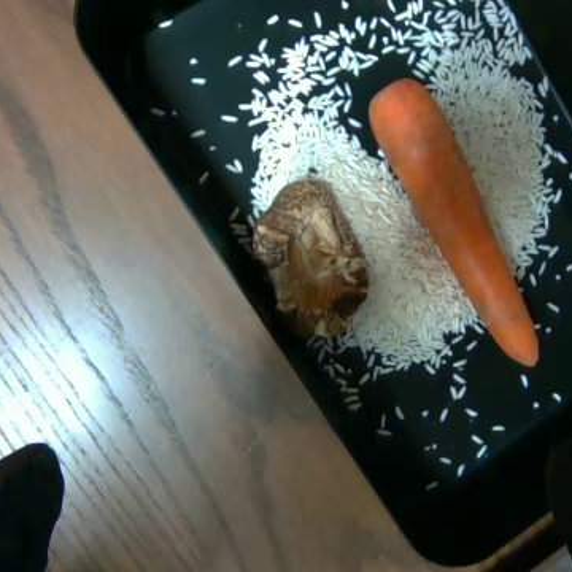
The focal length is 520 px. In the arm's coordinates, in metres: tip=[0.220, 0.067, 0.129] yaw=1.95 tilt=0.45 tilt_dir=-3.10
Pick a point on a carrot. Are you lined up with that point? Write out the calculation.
Carrot: at (453, 223)
Going straight down, the gripper lands at: (255, 350)
Offset right in the picture ~ 0.081 m
Offset up in the picture ~ 0.057 m
Picture right, in the arm's axes = (cos(yaw), sin(yaw)) = (cos(1.95), sin(1.95)) = (-0.370, 0.929)
Picture up, in the arm's axes = (-sin(yaw), cos(yaw)) = (-0.929, -0.370)
Move = offset right * picture right + offset up * picture up = 0.081 * (-0.370, 0.929) + 0.057 * (-0.929, -0.370) = (-0.083, 0.054) m
Goal = tip + move = (0.220, 0.067) + (-0.083, 0.054) = (0.137, 0.121) m
Distance to move = sqrt((-0.083)**2 + 0.054**2) = 0.099 m
Lined up (within 0.02 m)? 0.099 >= 0.02, so no
